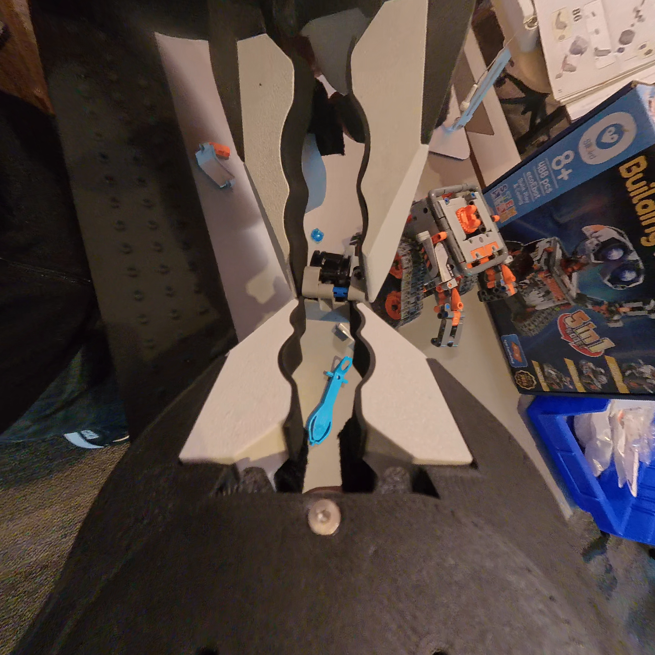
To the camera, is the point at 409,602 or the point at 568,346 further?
the point at 568,346

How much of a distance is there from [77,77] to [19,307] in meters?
0.212

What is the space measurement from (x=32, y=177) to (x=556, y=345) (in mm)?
605

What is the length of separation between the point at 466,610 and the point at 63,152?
0.365 meters

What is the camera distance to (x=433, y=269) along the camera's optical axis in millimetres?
281

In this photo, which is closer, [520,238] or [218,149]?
[218,149]

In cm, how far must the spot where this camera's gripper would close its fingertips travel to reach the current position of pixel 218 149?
26.8

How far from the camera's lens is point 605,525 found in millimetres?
405

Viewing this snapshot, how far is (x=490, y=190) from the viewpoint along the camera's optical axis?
1.338 ft

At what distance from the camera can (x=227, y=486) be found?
0.061m

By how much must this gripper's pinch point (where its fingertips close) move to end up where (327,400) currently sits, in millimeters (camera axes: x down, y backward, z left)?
(94, -146, 0)

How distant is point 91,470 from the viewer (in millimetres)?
786

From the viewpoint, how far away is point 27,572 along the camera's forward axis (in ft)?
2.283

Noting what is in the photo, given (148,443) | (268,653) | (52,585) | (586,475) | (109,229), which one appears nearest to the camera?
(268,653)

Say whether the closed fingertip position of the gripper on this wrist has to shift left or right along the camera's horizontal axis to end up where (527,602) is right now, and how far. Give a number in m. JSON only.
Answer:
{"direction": "right", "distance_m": 0.029}

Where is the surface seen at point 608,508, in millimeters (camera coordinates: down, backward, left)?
(260, -394, -403)

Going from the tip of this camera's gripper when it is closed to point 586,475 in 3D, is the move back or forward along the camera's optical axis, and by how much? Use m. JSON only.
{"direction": "forward", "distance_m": 0.240}

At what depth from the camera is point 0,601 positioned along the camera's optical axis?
66.9 cm

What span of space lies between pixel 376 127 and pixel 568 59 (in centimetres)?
39.4

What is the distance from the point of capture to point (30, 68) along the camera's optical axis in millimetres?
524

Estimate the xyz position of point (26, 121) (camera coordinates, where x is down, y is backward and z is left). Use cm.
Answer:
(-19.4, -25.8, 28.2)

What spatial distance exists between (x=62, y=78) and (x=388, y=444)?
0.393m

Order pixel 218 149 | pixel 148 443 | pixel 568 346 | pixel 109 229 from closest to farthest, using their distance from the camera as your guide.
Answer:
pixel 148 443 → pixel 109 229 → pixel 218 149 → pixel 568 346

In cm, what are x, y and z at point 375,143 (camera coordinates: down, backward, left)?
(-6.8, -10.1, -1.8)

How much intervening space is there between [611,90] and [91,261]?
1.805ft

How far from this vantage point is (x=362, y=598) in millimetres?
41

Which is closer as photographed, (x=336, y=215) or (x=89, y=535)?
(x=89, y=535)
